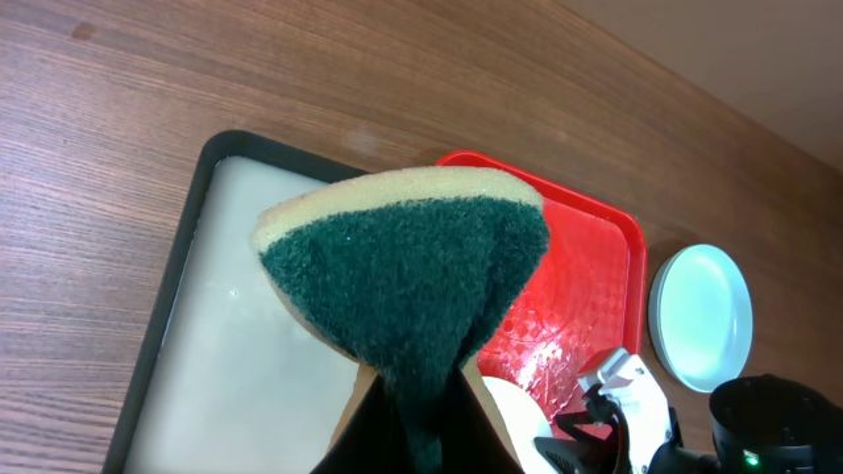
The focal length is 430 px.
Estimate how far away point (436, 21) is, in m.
0.439
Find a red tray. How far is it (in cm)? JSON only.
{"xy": [574, 316], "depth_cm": 46.6}
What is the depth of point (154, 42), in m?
0.326
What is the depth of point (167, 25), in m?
0.331
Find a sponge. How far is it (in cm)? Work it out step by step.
Location: (402, 252)
Edge pixels: (340, 349), (536, 194)
Apparent size = sqrt((536 - 340)**2 + (349 - 194)**2) = 250 px
Actual size ~ 4.6 cm
Distance = focal length * actual size / apparent size = 430 * 4.6 / 250 = 7.9 cm
